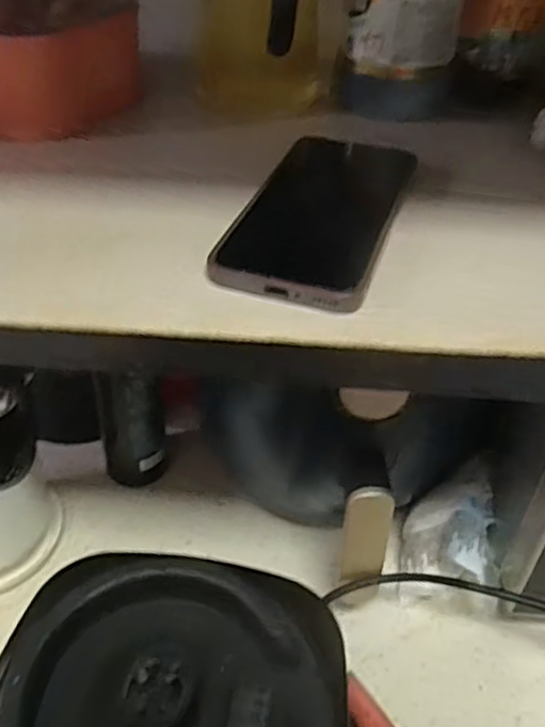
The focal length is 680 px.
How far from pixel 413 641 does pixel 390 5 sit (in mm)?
471

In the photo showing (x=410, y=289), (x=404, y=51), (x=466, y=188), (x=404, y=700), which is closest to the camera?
(x=410, y=289)

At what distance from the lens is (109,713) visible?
1.037 feet

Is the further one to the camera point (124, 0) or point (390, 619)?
point (390, 619)

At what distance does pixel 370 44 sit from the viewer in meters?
0.452

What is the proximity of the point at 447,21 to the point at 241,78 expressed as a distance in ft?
0.480

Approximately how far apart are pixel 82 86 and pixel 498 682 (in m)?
0.529

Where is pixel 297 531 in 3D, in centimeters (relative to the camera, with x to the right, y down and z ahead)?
(2.2, 15.2, 63.0)

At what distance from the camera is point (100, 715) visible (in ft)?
1.035

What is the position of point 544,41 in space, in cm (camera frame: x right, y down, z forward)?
(20.1, -23.9, 48.8)

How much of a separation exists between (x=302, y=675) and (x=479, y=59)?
0.426 m

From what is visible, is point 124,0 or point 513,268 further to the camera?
point 124,0

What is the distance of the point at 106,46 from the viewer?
44.1 centimetres

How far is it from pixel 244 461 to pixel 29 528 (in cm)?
19.1

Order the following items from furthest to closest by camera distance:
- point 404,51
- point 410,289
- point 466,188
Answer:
1. point 404,51
2. point 466,188
3. point 410,289

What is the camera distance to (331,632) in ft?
1.180

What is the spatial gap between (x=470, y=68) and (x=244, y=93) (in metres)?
0.169

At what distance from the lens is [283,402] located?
50.4cm

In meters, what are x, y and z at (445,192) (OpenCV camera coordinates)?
(0.106, -0.106, 0.412)

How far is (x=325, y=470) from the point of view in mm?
522

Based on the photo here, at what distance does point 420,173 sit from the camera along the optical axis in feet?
1.393

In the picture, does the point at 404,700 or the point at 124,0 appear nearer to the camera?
the point at 124,0

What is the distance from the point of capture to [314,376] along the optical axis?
0.447 metres
